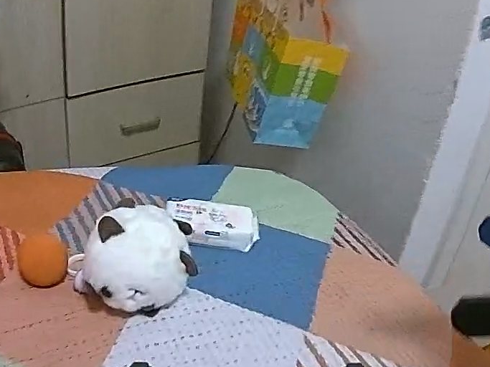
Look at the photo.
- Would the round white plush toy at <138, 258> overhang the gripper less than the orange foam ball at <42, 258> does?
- No
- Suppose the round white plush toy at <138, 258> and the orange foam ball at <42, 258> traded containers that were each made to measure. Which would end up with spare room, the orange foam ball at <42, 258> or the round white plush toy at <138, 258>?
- The orange foam ball
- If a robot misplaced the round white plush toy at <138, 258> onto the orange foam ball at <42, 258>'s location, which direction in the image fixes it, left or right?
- Right
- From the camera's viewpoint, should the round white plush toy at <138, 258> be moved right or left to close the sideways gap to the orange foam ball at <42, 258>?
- Left
